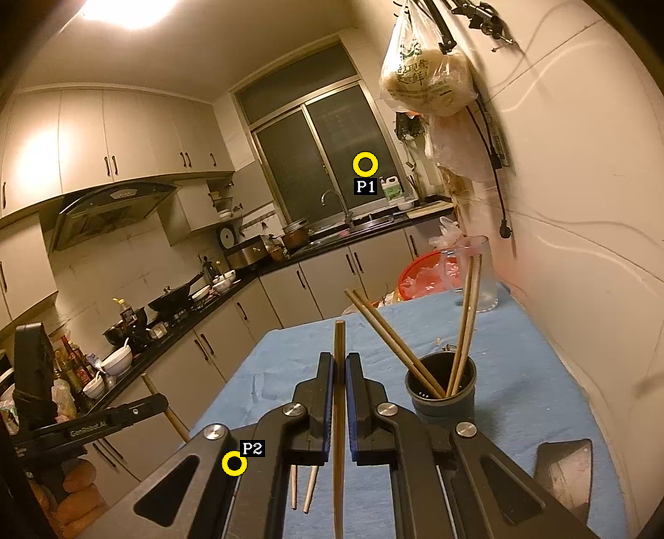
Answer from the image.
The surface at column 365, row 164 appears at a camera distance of 1.97 metres.
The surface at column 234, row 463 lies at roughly 0.06 metres from the camera.
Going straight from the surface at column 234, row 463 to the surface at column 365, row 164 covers 2.24 metres.
